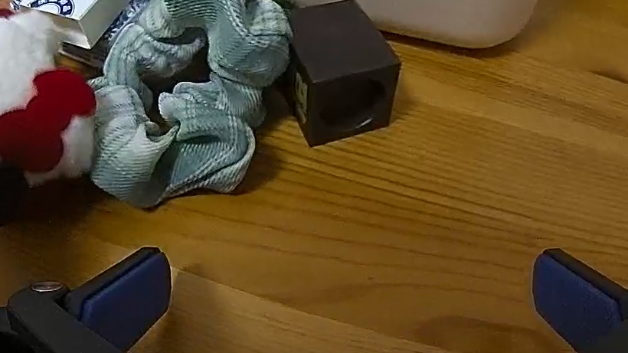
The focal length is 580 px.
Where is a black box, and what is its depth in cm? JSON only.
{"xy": [341, 78], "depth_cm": 18.1}
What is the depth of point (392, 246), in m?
0.175
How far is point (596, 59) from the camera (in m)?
0.253
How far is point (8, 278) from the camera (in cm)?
14.9
